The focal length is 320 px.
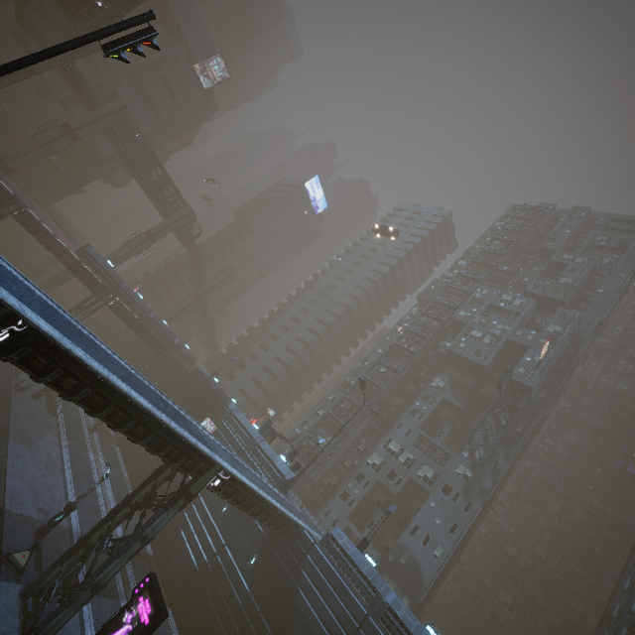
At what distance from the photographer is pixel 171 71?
5869cm

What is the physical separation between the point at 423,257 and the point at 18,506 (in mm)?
79010

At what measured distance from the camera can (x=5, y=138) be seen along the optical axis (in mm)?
48500

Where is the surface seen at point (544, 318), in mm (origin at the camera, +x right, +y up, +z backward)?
(35815, -235, -50156)

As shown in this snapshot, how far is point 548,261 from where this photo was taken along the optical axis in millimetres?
58344

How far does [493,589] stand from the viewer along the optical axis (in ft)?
158

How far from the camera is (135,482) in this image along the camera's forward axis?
36656mm

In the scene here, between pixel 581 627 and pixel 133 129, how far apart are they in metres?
103

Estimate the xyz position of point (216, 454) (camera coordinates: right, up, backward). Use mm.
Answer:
(-6012, -8203, -18953)

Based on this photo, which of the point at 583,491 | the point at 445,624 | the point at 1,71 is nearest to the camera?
the point at 1,71

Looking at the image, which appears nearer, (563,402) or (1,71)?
(1,71)

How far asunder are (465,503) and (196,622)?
95.9 ft

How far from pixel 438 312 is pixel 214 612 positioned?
48.1 m

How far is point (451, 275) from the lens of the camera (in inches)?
2494

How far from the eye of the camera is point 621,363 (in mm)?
65438

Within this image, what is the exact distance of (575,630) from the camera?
4244 centimetres

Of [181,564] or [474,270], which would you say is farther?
[474,270]

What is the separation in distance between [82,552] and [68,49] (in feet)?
82.6

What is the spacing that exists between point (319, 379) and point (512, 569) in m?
43.9

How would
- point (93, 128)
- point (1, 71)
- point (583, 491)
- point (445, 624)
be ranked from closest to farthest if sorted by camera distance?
point (1, 71)
point (93, 128)
point (445, 624)
point (583, 491)

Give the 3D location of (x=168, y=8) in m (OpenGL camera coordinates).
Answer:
(-27.18, 56.25, -57.78)

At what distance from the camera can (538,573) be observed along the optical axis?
48.3 meters

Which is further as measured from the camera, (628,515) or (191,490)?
(628,515)
